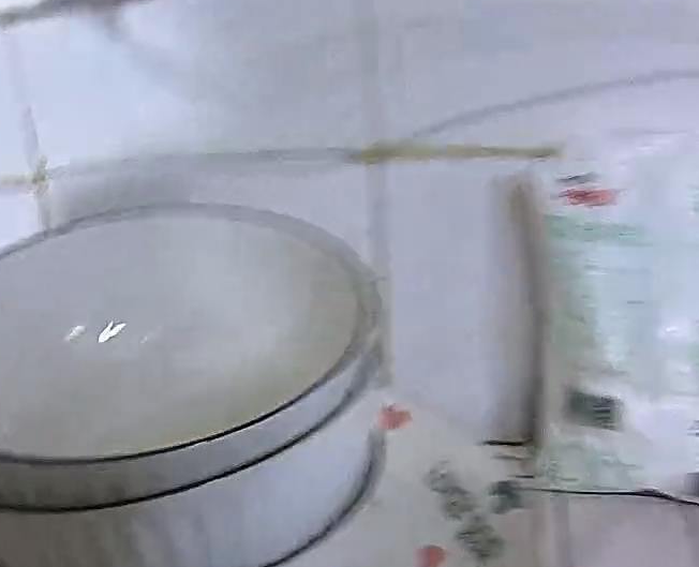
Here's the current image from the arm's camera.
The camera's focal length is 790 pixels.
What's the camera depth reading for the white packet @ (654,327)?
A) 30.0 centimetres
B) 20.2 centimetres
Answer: A
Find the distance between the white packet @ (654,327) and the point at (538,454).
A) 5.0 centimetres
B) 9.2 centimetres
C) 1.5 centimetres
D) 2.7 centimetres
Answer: B
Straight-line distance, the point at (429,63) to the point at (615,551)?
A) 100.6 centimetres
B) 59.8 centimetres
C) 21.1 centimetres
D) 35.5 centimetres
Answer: C
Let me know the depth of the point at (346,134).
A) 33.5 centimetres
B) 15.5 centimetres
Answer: A
